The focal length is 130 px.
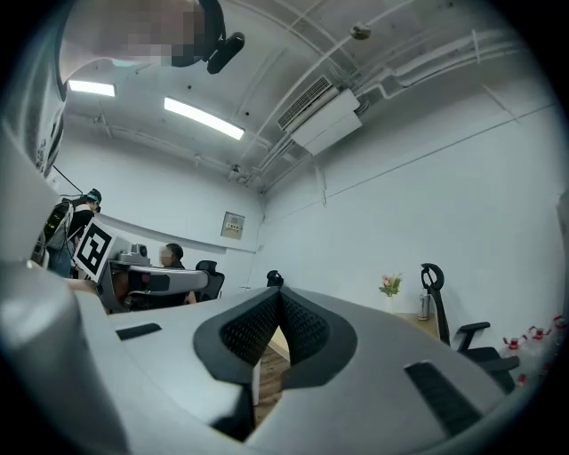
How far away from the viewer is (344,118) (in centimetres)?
134.6

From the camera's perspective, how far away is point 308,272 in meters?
1.77

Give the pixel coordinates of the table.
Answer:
[408,317]

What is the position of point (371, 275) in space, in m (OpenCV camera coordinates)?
(0.867, 0.521, 1.135)

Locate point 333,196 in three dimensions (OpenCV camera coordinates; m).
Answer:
(0.696, -0.361, 1.759)

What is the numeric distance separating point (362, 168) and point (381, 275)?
126.1 cm

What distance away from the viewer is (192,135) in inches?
82.09

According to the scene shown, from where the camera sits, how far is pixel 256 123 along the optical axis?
2026 millimetres

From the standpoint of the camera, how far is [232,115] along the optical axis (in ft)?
5.54

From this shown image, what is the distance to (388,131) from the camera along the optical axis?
122.6cm

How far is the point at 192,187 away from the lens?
243.6 centimetres

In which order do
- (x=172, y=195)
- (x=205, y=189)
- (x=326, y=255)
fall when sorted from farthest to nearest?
(x=205, y=189) → (x=172, y=195) → (x=326, y=255)

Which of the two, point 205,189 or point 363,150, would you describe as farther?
point 205,189

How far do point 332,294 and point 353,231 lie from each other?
769mm

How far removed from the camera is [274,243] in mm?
2618

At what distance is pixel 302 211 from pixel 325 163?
87.5cm

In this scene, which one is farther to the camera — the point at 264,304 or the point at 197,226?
the point at 197,226

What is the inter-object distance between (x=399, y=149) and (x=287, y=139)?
1.64 metres
